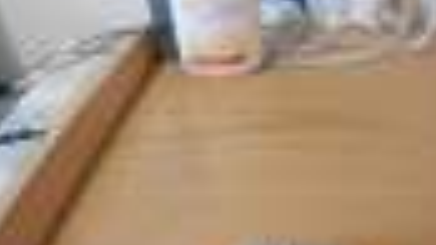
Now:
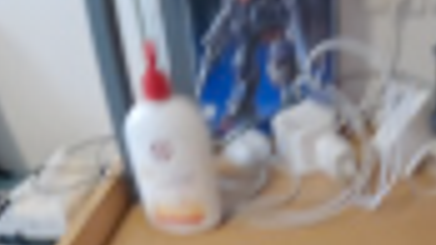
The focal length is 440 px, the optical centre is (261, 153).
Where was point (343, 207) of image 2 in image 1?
[386, 50]
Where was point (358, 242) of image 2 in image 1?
[410, 76]
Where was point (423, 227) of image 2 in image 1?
out of view
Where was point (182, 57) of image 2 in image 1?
out of view
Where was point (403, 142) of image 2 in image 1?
out of view
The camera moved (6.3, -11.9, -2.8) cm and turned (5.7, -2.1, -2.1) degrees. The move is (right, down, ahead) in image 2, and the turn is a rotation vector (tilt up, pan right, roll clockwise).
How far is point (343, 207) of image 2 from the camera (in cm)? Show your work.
Same point in image 1: (386, 50)
Lens distortion: too large to triangulate
Depth by eye: about 47.9 cm
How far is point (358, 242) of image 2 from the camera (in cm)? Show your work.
Same point in image 1: (410, 76)
Lens distortion: too large to triangulate
Depth by eye: about 42.9 cm
